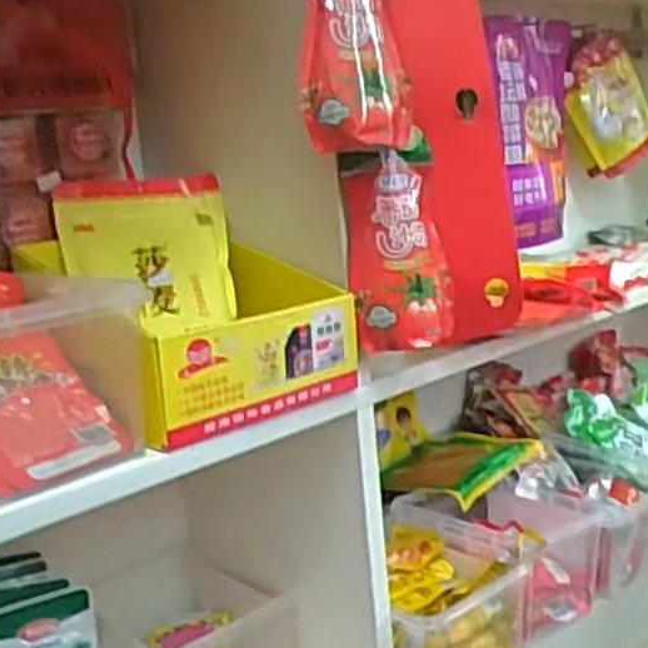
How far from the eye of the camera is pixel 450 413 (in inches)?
50.42

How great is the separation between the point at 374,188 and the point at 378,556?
0.322 meters

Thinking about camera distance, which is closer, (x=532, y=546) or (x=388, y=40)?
(x=388, y=40)

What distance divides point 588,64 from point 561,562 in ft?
2.631

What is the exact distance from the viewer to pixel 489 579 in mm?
818

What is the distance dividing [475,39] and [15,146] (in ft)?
1.321

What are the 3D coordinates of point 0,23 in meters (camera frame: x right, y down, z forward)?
(-0.274, -0.256, 0.752)

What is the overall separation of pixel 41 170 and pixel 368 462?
384 mm

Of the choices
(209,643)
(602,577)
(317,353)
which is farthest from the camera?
(602,577)

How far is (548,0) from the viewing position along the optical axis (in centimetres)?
149.3

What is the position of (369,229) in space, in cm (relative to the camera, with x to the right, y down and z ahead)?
(3.7, -7.6, 70.5)

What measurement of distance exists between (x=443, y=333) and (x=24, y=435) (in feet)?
1.090

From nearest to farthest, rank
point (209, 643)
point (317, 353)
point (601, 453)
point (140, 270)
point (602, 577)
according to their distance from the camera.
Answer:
1. point (317, 353)
2. point (140, 270)
3. point (209, 643)
4. point (602, 577)
5. point (601, 453)

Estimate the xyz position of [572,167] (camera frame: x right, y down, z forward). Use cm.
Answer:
(43.2, -27.3, 150.3)

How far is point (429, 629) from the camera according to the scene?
0.786 metres

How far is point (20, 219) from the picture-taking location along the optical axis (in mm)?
762

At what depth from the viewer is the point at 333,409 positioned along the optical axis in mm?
725

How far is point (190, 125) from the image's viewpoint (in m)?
0.856

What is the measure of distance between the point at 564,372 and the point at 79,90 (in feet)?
3.243

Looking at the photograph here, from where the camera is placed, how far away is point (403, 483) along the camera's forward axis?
3.834 feet

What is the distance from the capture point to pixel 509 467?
1090 millimetres

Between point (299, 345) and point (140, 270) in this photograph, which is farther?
point (140, 270)
